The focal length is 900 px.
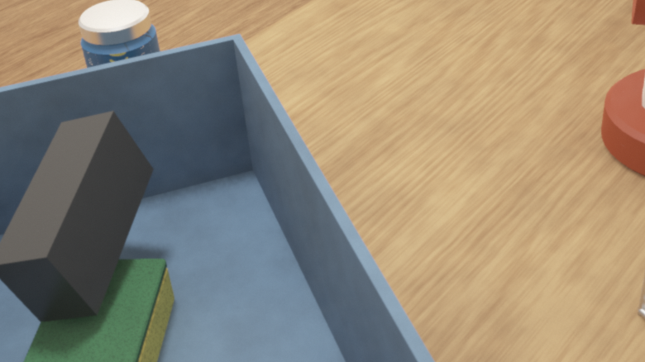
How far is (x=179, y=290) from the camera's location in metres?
0.613

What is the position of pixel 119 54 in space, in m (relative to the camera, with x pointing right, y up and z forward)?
(-0.158, 0.099, 0.700)

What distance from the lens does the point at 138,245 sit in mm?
656

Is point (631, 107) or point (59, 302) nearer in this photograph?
point (59, 302)

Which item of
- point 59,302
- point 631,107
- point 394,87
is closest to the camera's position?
point 59,302

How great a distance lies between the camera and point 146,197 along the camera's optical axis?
70.2 cm

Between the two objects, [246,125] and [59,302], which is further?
[246,125]

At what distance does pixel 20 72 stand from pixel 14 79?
37mm

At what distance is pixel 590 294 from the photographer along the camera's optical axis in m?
0.585

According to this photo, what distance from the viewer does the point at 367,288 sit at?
0.448 m

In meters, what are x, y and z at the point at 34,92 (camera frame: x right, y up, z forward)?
(-0.201, 0.061, 0.624)

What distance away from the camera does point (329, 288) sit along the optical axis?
54.1 cm

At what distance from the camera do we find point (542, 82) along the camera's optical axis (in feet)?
2.624

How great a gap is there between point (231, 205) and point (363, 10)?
343 mm

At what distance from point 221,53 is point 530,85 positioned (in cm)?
29.4

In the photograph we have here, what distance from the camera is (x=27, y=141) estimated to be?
25.30 inches

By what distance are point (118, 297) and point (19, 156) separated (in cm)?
15.6
